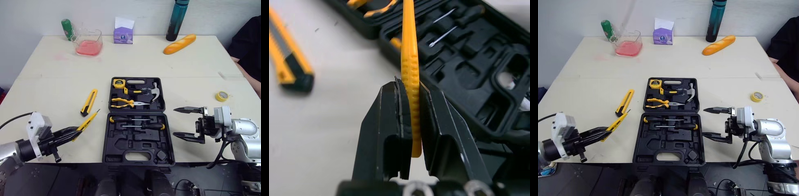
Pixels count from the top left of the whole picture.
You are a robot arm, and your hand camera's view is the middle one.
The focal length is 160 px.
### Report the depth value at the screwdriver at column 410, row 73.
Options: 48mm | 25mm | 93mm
93mm

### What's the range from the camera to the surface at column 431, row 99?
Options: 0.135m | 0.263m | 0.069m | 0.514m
0.069m

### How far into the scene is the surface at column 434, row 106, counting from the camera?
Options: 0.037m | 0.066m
0.066m

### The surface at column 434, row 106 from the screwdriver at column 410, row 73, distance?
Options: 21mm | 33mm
33mm

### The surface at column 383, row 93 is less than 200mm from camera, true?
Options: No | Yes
Yes

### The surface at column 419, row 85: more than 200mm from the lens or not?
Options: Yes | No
No

